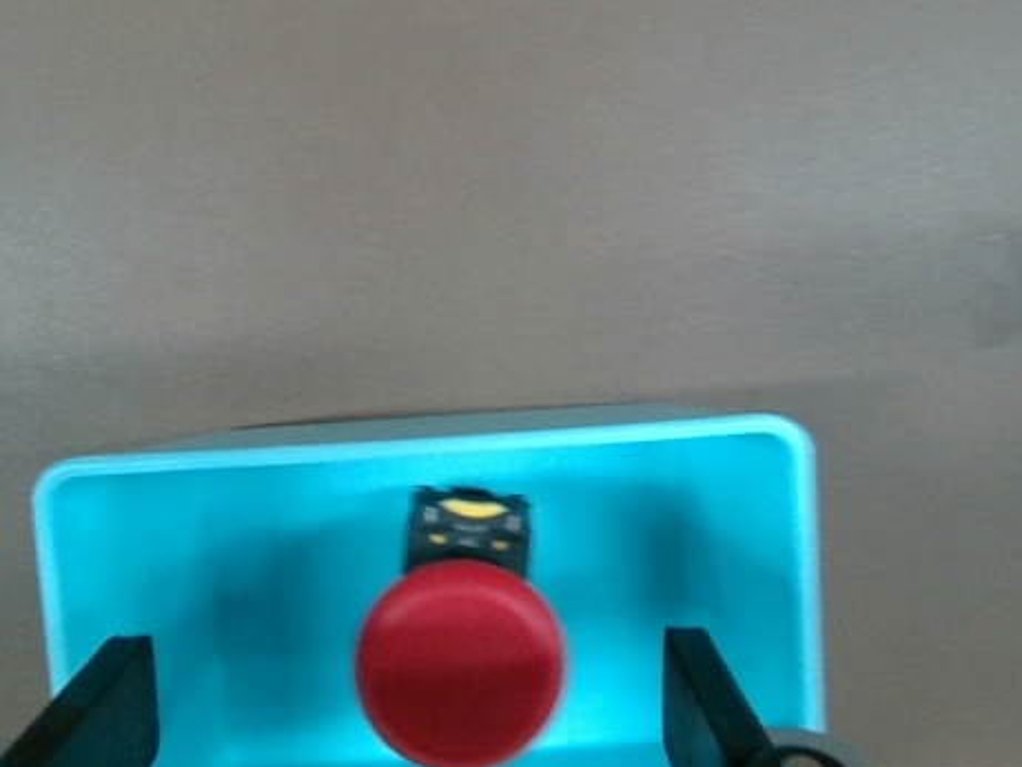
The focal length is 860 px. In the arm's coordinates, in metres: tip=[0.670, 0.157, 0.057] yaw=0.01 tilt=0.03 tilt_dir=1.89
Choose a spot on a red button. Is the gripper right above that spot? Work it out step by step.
Red button: at (457, 648)
Going straight down, the gripper lands at: (414, 651)
Error right in the image ≈ 0.009 m
Error up in the image ≈ 0.008 m
Image right, in the arm's axes = (cos(yaw), sin(yaw)) = (cos(0.01), sin(0.01)) = (1.000, 0.010)
Image up, in the arm's axes = (-sin(yaw), cos(yaw)) = (-0.010, 1.000)
Move = error right × image right + error up × image up = 0.009 × (1.000, 0.010) + 0.008 × (-0.010, 1.000) = (0.009, 0.008) m
New position = tip + move = (0.670, 0.157) + (0.009, 0.008) = (0.679, 0.165) m
Length of the move = √(0.009² + 0.008²) = 0.012 m
Lined up (within 0.02 m)? 0.012 < 0.02, so yes
